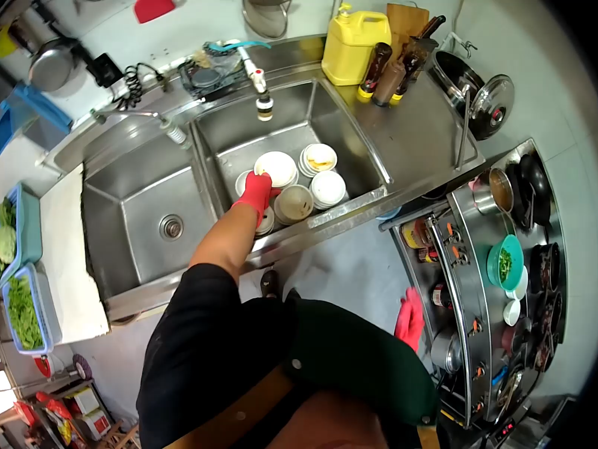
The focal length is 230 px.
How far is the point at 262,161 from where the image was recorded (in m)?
0.641

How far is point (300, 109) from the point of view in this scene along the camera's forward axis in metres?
0.926

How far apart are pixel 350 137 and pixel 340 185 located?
0.169 metres

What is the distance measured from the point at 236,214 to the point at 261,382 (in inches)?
12.28

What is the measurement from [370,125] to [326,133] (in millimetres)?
220

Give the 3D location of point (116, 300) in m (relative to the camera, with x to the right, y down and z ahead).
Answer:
(-0.539, 0.232, 0.497)

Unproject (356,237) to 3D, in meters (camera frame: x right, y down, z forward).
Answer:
(0.371, 0.080, 1.437)

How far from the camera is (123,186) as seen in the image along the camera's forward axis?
833 mm

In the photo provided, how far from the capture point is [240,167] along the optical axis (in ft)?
2.987

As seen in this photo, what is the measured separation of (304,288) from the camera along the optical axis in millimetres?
1339

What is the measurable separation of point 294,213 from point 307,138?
15.30 inches

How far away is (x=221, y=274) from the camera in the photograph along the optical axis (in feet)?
0.964

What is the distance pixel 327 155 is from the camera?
2.672 feet

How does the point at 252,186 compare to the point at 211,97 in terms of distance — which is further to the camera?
the point at 211,97

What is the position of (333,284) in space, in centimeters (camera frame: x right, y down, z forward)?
(21.7, 37.1, 138.3)

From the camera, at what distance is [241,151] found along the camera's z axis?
0.914 metres

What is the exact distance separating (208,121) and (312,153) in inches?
17.15

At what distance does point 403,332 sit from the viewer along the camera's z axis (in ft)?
1.408

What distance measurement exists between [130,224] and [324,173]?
837 millimetres
